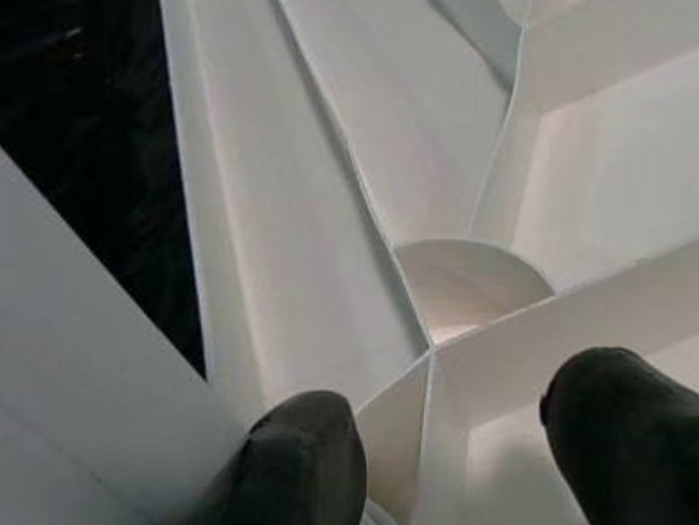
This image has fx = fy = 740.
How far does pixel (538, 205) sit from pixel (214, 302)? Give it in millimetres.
78
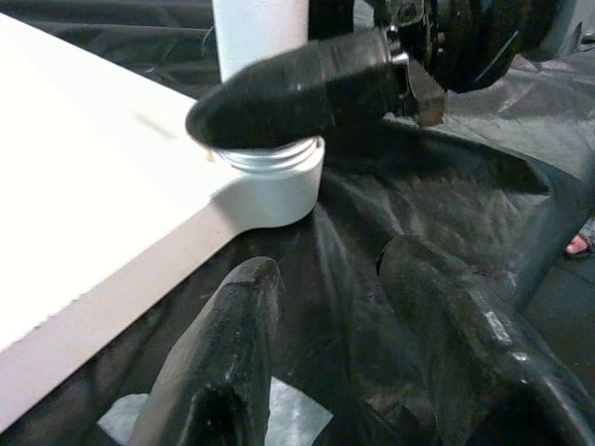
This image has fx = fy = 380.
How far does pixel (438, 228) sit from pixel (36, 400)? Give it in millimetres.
156
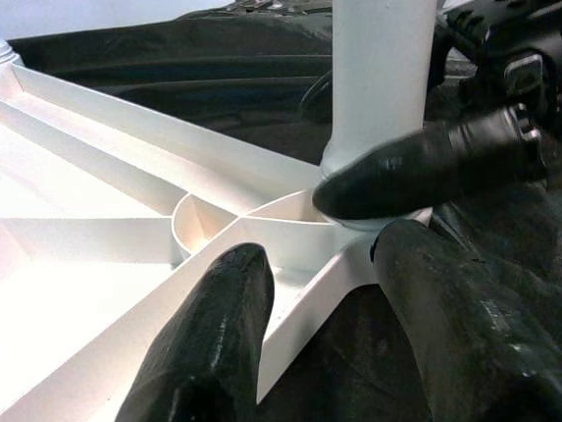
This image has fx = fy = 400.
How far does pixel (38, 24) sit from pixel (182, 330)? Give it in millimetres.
626
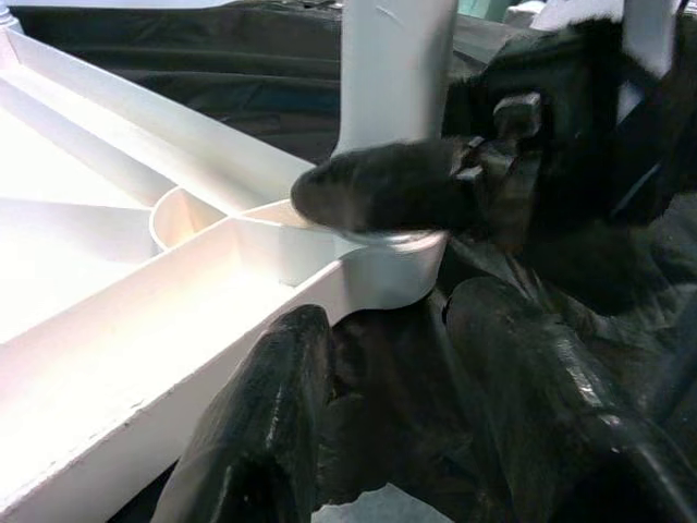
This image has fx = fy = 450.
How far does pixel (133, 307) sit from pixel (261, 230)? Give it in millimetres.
47
